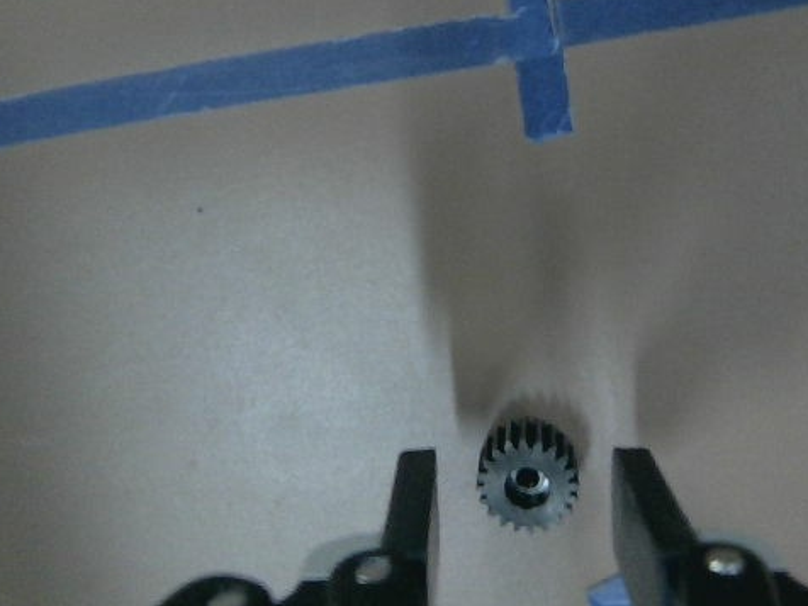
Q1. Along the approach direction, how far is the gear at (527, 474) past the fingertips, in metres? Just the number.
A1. 0.010

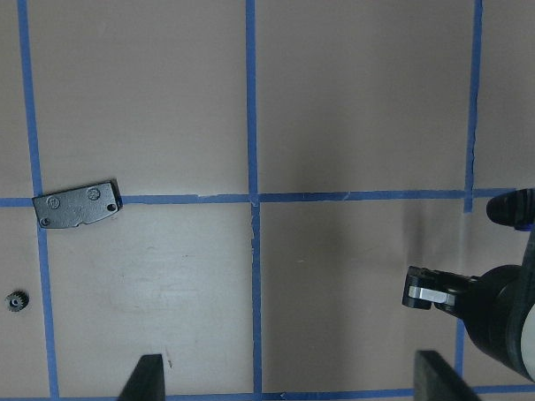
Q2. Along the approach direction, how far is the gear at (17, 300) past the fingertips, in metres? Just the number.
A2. 0.291

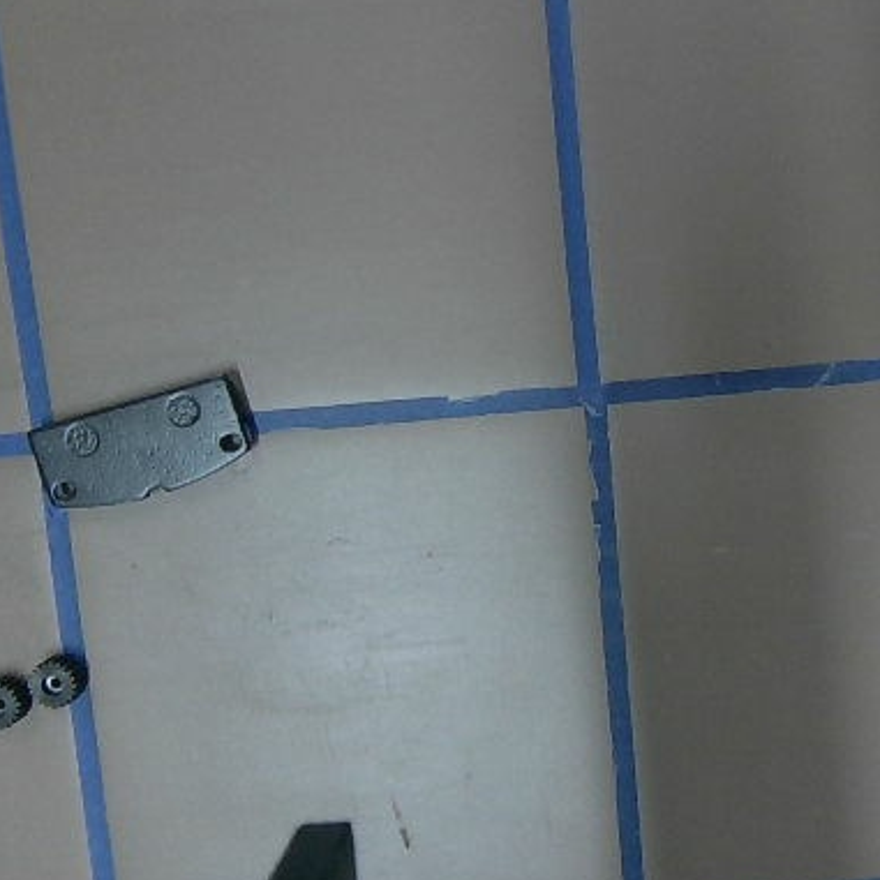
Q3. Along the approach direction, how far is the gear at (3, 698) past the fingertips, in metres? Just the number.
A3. 0.299

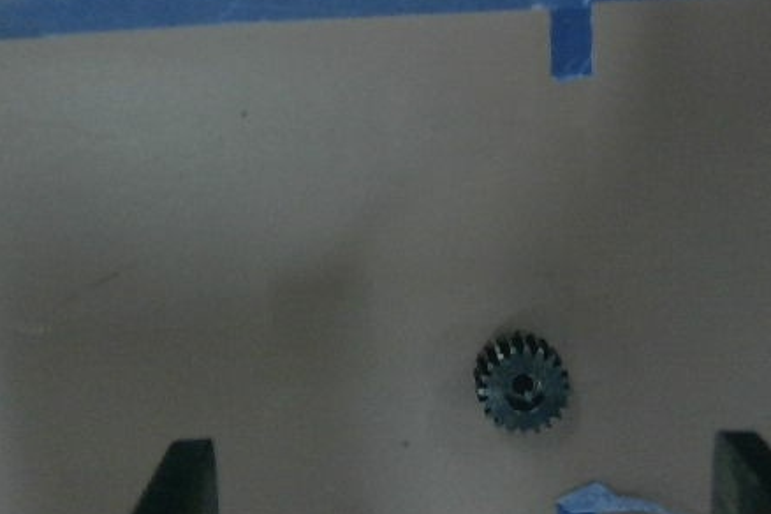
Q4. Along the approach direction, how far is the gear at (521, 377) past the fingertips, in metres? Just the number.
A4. 0.035

